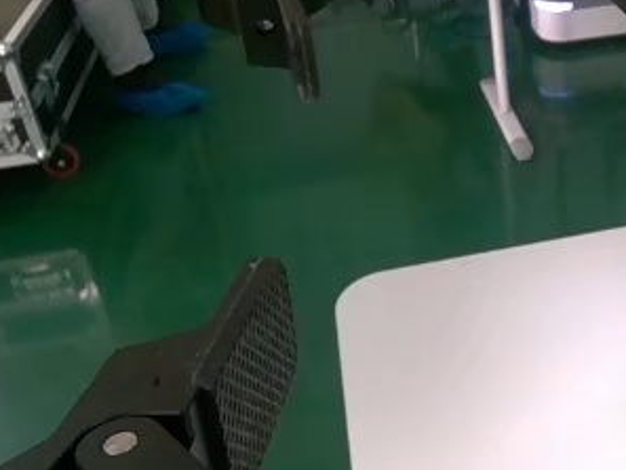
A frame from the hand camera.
So how far away from us is the surface at 597,60 in this picture, in feet?
9.6 feet
Which is nearer in depth, the surface at 70,3 or the surface at 28,93?
the surface at 28,93
The surface at 230,116 is how far from the camera, in feet?
9.9 feet
Work out how far the surface at 319,205 is from the camera's viewpoint. (in feet)
8.1 feet
The surface at 315,420 vs the surface at 348,45: is the first one farther from the camera? Yes or no?
no
How far is the surface at 319,205 from the surface at 230,116, in feet?
2.2 feet
